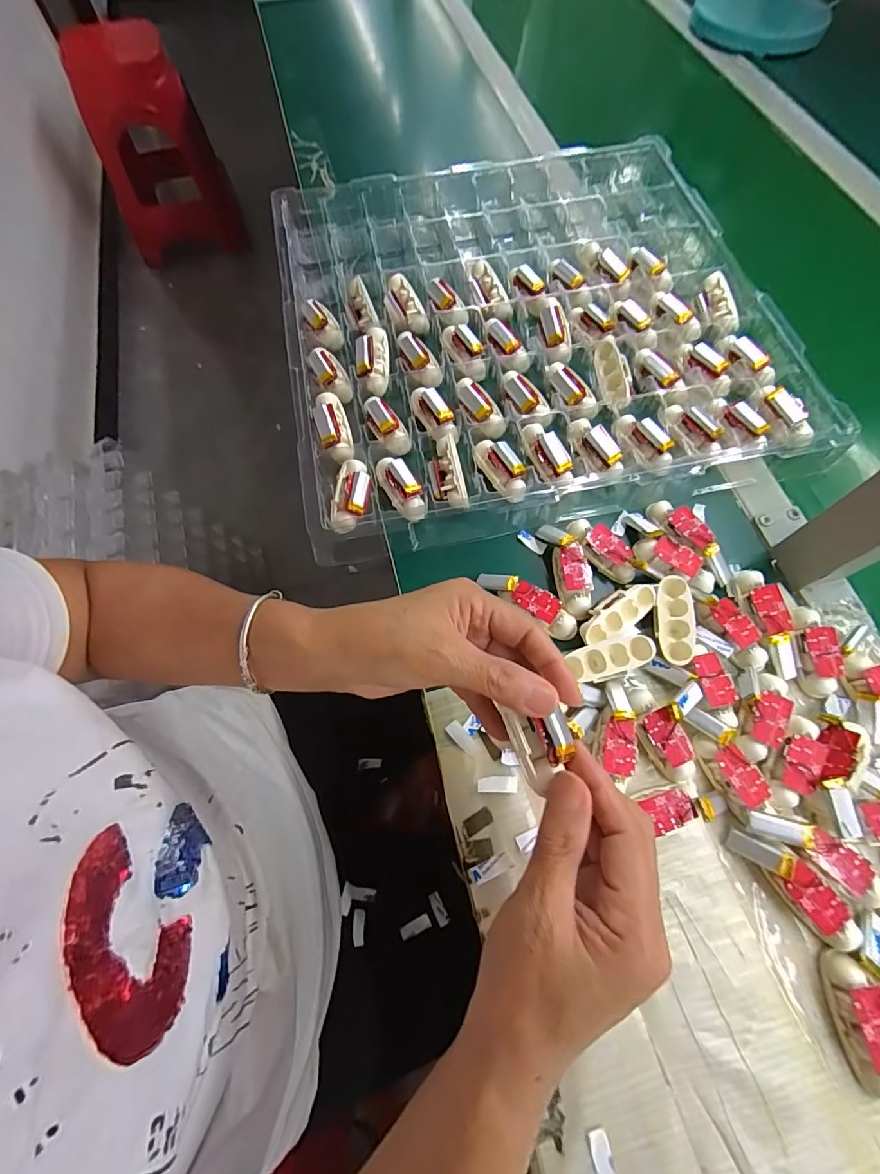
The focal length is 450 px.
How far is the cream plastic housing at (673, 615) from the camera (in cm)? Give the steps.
Endpoints: (672, 575), (679, 666)
Real span ≈ 6.6 cm
Span in pixels = √((679 - 672)² + (666 - 575)²) = 91 px
Depth = focal length × real span / span in pixels = 450 × 6.6 / 91 = 32.6 cm
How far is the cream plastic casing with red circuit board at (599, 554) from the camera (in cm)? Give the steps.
Endpoints: (577, 519), (631, 582)
Real span ≈ 6.6 cm
Span in pixels = √((631 - 577)² + (582 - 519)²) = 83 px
Depth = focal length × real span / span in pixels = 450 × 6.6 / 83 = 35.8 cm
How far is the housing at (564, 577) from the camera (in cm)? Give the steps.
Endpoints: (548, 524), (583, 620)
Real span ≈ 8.0 cm
Span in pixels = √((583 - 548)² + (620 - 524)²) = 102 px
Depth = focal length × real span / span in pixels = 450 × 8.0 / 102 = 35.3 cm
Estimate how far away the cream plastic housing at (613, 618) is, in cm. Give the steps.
Endpoints: (579, 630), (656, 602)
Real span ≈ 6.0 cm
Span in pixels = √((656 - 579)² + (630 - 602)²) = 82 px
Depth = focal length × real span / span in pixels = 450 × 6.0 / 82 = 32.9 cm
